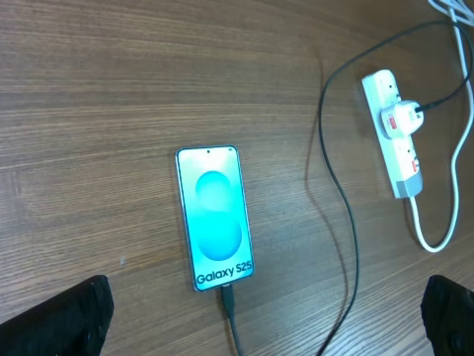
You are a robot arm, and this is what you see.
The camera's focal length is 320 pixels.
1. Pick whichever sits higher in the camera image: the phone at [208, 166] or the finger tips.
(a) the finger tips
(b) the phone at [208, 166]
b
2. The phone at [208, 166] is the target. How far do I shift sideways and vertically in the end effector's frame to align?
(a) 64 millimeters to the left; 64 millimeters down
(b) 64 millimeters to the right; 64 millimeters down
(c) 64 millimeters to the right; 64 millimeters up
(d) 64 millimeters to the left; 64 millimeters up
a
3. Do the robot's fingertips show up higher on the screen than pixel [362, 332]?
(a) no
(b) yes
b
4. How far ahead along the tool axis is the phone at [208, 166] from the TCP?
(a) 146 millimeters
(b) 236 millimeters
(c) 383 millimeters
b
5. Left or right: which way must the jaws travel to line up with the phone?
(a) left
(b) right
a
